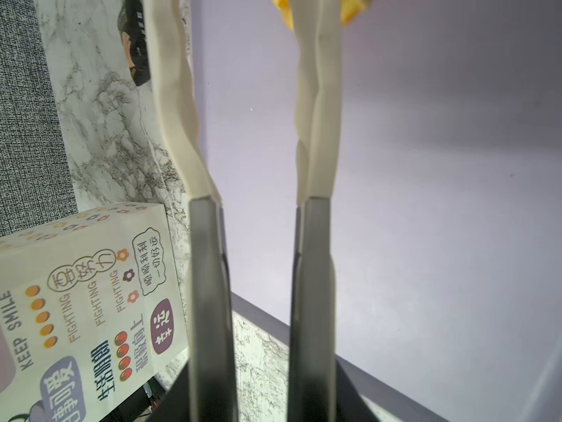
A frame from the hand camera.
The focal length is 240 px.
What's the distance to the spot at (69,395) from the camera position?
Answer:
22.0 cm or so.
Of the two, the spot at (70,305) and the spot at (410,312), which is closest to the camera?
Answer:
Pretty sure it's the spot at (410,312).
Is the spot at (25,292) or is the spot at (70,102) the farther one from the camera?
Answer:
The spot at (70,102) is further away.
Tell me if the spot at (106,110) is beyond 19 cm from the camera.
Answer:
yep
